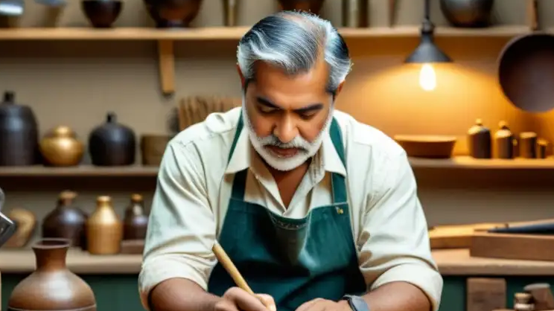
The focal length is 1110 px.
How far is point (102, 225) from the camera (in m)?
4.949
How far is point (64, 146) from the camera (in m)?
5.213
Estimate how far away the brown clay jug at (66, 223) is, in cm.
510.9
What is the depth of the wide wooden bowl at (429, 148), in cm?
512.9
